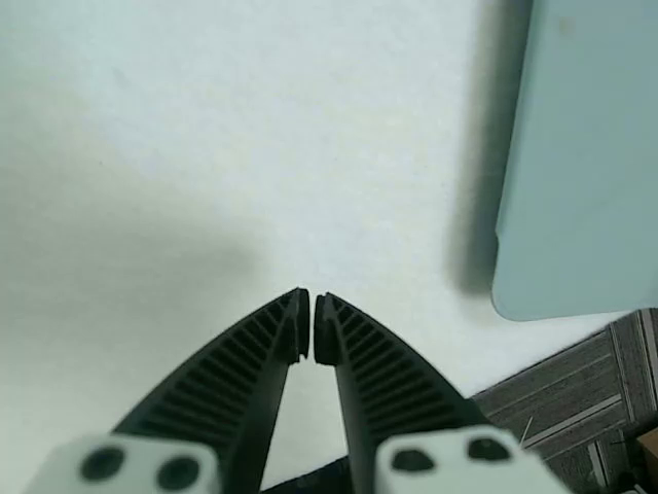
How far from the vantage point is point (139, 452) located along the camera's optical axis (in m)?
0.073

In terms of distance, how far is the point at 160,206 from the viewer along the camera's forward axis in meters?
0.144

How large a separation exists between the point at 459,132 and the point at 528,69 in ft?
0.089

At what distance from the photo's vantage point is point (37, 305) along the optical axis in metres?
0.147

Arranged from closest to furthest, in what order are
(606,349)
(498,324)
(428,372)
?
(428,372)
(498,324)
(606,349)

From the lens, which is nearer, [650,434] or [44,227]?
[44,227]

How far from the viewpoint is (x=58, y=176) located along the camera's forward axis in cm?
13.5

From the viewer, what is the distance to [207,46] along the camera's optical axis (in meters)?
0.131

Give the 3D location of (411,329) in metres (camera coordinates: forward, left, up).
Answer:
(0.177, -0.034, -0.034)

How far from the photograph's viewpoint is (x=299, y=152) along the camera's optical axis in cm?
14.6

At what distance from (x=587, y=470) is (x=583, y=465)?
29 millimetres

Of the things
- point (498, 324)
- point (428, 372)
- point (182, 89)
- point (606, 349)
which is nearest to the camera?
point (428, 372)

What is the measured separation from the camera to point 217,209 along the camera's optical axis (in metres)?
0.147

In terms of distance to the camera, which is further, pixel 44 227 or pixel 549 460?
pixel 549 460

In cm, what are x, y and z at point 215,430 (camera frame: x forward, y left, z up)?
(8.2, 1.9, -3.3)

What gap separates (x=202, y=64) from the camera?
0.434 ft

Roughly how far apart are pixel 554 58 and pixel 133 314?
0.514 feet

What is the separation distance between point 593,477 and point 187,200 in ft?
5.037

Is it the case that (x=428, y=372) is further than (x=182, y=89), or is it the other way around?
(x=182, y=89)

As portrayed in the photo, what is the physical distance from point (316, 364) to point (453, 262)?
63 mm

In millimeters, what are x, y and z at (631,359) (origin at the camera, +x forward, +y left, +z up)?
(1157, -764, -294)

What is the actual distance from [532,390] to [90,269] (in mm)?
1199

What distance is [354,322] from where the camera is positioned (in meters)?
0.114
